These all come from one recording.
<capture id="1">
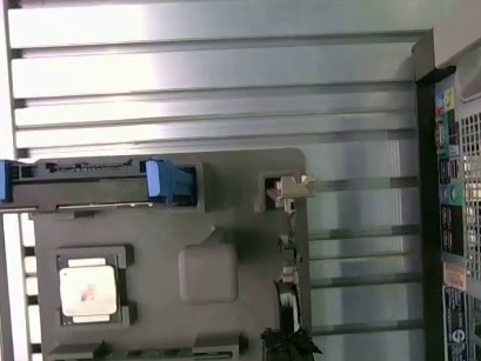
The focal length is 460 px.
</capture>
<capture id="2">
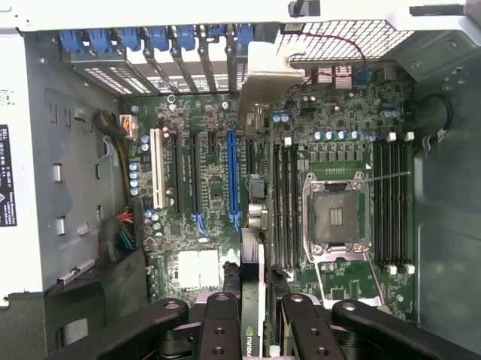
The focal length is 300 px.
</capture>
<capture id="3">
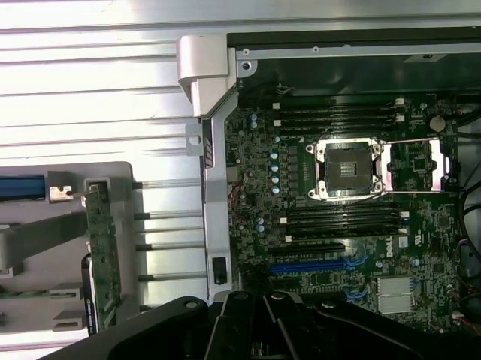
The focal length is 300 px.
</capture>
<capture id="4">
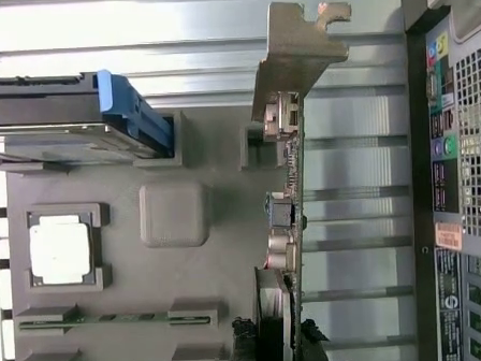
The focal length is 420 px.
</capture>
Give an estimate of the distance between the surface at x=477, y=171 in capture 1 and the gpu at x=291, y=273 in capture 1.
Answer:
Around 14 centimeters
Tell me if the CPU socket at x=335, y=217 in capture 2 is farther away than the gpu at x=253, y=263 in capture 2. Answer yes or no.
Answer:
Yes
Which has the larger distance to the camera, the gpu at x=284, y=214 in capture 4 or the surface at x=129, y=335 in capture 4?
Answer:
The surface at x=129, y=335 in capture 4
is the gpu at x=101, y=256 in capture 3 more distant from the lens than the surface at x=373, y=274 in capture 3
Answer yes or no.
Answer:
No
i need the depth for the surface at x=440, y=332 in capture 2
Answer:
Around 30 centimeters
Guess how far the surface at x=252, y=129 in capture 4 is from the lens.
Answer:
Around 29 centimeters
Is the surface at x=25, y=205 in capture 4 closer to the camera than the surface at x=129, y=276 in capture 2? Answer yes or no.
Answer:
No
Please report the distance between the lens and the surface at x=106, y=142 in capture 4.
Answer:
Around 22 centimeters
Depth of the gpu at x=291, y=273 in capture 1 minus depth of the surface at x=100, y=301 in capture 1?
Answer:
Around -6 centimeters
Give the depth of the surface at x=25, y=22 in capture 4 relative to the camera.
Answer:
Around 34 centimeters
